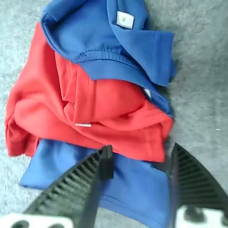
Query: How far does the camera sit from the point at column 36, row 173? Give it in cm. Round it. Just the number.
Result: 21
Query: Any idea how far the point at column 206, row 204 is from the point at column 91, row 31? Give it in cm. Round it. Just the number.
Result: 17
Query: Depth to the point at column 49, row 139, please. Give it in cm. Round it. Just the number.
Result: 23
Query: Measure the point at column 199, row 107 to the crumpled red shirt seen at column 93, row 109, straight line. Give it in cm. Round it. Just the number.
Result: 11
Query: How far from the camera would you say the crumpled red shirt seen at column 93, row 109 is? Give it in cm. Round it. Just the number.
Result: 20
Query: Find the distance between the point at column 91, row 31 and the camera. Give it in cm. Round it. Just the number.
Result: 20
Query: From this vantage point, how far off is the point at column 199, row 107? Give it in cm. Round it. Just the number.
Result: 22
